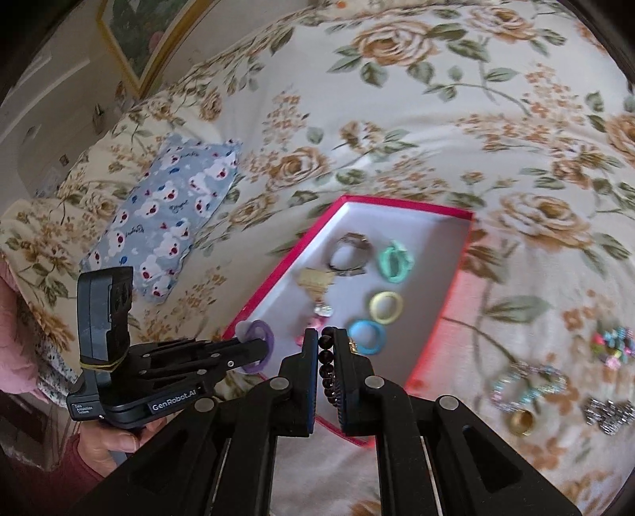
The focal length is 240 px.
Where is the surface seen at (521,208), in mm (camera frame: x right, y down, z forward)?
(269, -86, 240)

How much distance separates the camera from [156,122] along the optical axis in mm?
626

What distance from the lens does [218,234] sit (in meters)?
0.606

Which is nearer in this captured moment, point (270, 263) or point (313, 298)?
point (313, 298)

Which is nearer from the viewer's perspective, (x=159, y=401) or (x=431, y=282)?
(x=159, y=401)

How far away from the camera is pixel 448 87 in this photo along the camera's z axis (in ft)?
1.093

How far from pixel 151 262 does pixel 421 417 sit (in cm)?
65.3

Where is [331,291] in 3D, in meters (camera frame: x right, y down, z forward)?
(0.012, 0.024, 0.301)

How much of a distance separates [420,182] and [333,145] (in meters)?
0.239

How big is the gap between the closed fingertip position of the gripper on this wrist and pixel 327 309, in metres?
0.148

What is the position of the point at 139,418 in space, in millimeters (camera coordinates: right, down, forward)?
(-112, 90, 98)

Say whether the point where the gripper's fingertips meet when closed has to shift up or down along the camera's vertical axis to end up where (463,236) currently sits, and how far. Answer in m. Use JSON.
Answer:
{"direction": "up", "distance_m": 0.081}

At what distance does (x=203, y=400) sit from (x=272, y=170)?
24.92 inches

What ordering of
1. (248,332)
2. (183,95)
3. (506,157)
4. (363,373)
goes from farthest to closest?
1. (183,95)
2. (506,157)
3. (248,332)
4. (363,373)

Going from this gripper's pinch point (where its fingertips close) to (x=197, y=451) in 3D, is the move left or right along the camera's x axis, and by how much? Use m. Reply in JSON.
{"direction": "left", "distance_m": 0.035}

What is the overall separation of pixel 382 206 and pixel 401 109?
0.841 feet

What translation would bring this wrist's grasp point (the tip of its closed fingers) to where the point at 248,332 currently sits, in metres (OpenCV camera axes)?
(-0.066, 0.017, 0.076)

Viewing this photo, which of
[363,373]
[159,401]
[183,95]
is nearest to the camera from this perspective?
[363,373]

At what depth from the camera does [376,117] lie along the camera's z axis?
43.8cm

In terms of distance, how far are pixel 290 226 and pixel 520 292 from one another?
0.385 metres

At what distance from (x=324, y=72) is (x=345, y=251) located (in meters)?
0.432

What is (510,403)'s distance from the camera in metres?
0.134

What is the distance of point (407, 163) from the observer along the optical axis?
423 mm

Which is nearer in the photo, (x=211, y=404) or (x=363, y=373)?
(x=211, y=404)

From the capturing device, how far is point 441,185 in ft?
1.128

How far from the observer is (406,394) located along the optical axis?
0.070m

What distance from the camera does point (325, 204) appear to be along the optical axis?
45.4cm
